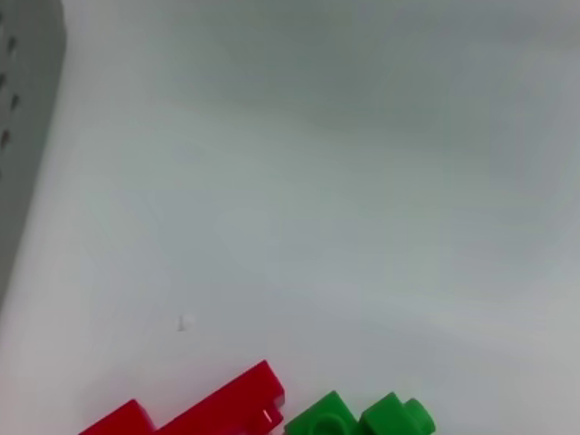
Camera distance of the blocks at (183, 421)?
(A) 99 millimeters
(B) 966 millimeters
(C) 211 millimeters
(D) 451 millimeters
C
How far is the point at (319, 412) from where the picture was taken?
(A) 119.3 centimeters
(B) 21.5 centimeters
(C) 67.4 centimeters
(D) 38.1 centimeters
B
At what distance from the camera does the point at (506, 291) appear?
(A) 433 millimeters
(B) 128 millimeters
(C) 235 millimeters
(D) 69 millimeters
C
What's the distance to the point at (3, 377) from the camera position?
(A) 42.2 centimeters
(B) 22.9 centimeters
B
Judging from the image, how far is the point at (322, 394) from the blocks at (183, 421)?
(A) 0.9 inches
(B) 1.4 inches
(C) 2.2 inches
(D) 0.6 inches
B
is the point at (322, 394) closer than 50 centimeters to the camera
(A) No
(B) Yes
B
